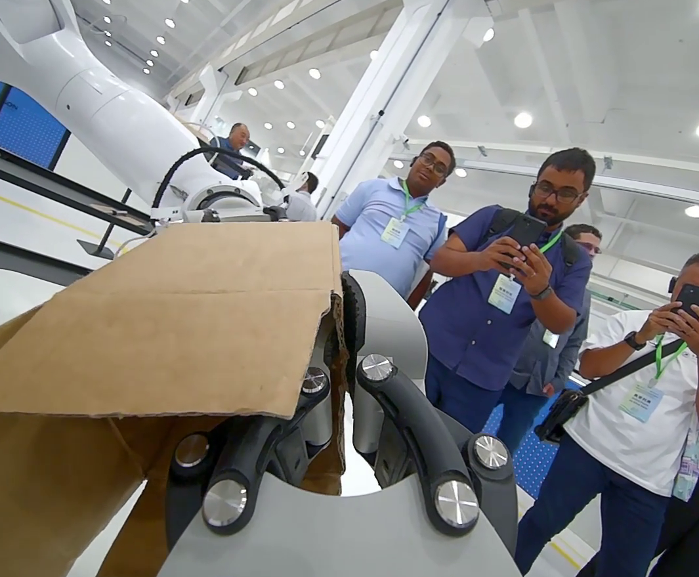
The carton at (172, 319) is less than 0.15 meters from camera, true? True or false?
true

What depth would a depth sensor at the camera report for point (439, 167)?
1.32 meters

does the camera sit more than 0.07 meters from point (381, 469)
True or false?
true

